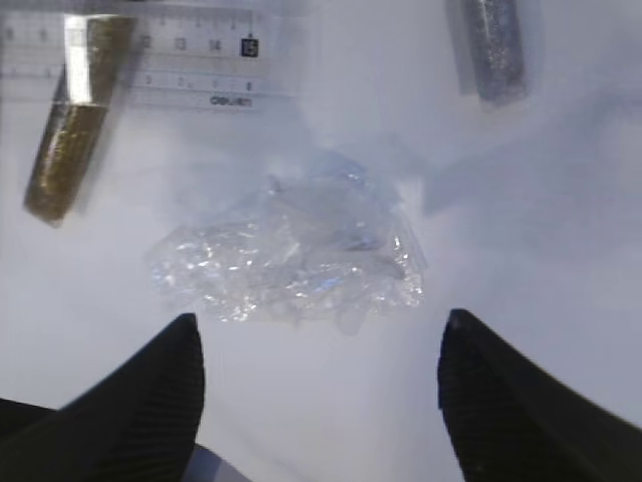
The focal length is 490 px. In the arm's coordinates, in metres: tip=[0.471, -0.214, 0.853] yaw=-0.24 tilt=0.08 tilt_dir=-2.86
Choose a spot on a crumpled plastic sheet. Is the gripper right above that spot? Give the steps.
Crumpled plastic sheet: at (291, 256)
Spot straight below the gripper: (326, 217)
Offset right in the image ≈ -0.013 m
Offset up in the image ≈ -0.017 m
Image right, in the arm's axes = (cos(yaw), sin(yaw)) = (cos(-0.24), sin(-0.24)) = (0.971, -0.238)
Image up, in the arm's axes = (-sin(yaw), cos(yaw)) = (0.238, 0.971)
Move = offset right × image right + offset up × image up = -0.013 × (0.971, -0.238) + (-0.017) × (0.238, 0.971) = (-0.017, -0.013) m
New position = tip + move = (0.471, -0.214) + (-0.017, -0.013) = (0.454, -0.227) m
Distance to move = √((-0.017)² + (-0.013)²) = 0.021 m
Lined up (within 0.02 m)? 0.021 ≥ 0.02, so no
